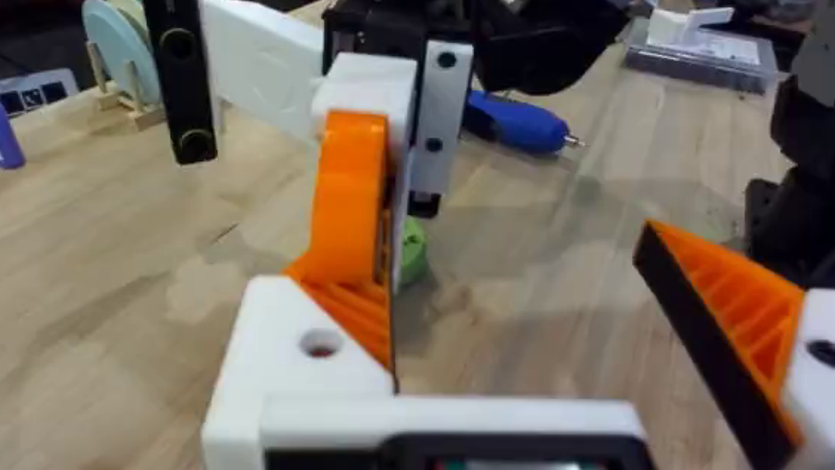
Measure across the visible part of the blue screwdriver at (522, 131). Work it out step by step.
True span ≈ 4.7 cm
Endpoints: (517, 149), (531, 105)
Span in pixels = √((531 - 517)² + (149 - 105)²) = 46 px
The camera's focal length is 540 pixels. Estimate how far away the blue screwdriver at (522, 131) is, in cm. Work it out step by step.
Distance from the camera = focal length × true span / span in pixels = 540 × 4.7 / 46 = 55.2 cm
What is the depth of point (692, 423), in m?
0.325
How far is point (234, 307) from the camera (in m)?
0.375
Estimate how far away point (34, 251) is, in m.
0.411
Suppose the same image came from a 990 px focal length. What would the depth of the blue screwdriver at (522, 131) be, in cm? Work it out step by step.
Distance from the camera = focal length × true span / span in pixels = 990 × 4.7 / 46 = 101.2 cm
